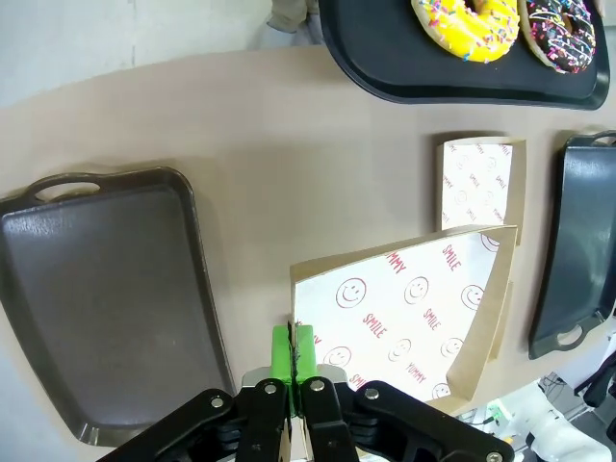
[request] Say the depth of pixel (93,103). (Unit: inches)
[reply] 11.8
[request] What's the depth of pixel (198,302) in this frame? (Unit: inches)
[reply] 15.1
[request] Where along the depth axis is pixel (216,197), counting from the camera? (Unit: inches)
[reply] 14.0
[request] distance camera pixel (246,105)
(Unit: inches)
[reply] 13.1
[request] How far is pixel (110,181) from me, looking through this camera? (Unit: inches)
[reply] 12.3
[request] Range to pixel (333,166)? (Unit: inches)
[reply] 14.5
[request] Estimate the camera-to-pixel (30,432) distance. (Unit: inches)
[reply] 16.1
